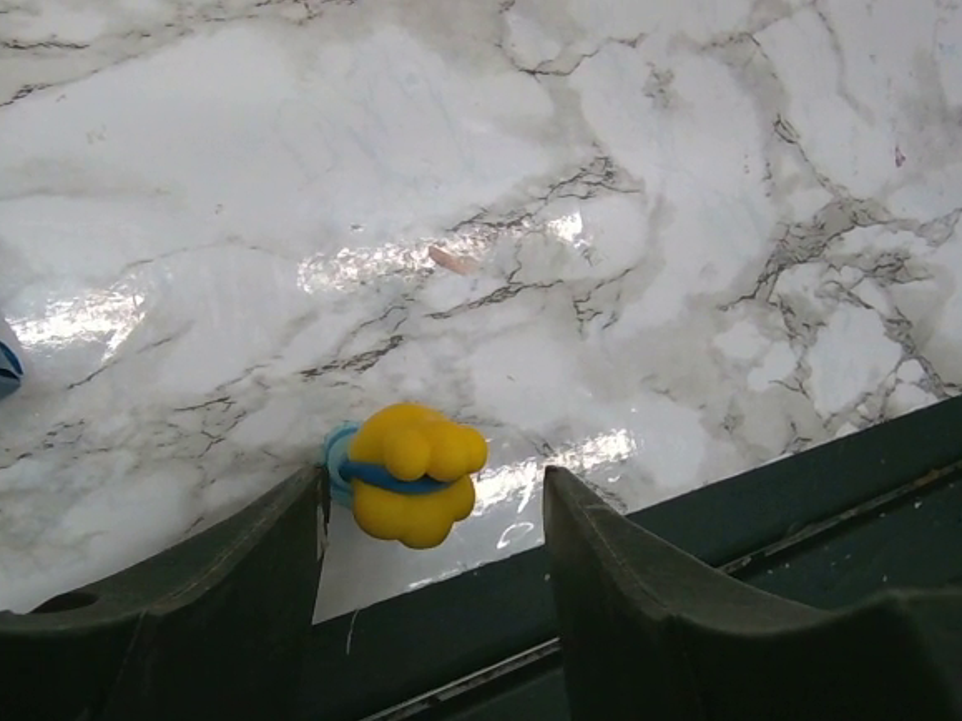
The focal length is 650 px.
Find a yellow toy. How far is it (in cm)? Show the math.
Position in the image: (399, 469)
Endpoints: (381, 539), (420, 406)
Size in the image = √((420 − 381)² + (539 − 406)²) = 139 px
Physical size ≈ 3.0 cm
Depth = focal length × physical size ÷ size in the image = 650 × 3.0 ÷ 139 = 14.0 cm
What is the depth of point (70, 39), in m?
0.156
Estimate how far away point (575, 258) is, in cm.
21.2
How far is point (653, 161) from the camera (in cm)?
22.6
